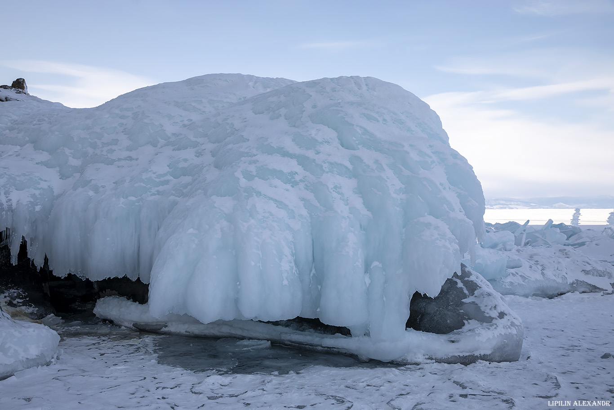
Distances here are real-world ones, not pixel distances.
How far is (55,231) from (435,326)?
438 cm

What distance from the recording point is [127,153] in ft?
17.1

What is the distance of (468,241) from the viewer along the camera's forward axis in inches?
150

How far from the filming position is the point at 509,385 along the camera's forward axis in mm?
3131

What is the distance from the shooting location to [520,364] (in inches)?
146

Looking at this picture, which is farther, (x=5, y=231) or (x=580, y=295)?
(x=580, y=295)

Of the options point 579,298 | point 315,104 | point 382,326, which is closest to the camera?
point 382,326

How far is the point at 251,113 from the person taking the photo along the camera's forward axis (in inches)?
203

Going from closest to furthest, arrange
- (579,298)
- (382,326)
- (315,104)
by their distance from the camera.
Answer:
(382,326), (315,104), (579,298)

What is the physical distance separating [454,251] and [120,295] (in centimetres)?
422

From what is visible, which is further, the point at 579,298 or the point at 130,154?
the point at 579,298

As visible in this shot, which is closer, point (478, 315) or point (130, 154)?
point (478, 315)

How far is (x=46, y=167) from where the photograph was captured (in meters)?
5.26

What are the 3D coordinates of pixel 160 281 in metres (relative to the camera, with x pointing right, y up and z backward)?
(-1.30, -0.68, -3.58)

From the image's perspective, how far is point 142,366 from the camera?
347cm

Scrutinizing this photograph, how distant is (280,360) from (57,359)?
194 cm

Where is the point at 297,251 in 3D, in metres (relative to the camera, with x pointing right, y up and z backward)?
(-0.09, -0.43, -3.74)

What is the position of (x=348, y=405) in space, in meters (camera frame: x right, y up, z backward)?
(0.28, -1.36, -2.73)

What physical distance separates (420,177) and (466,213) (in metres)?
0.64

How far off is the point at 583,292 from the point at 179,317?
7.45 metres

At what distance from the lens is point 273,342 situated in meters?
4.39

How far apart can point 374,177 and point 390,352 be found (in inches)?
64.2

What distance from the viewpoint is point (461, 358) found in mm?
3744
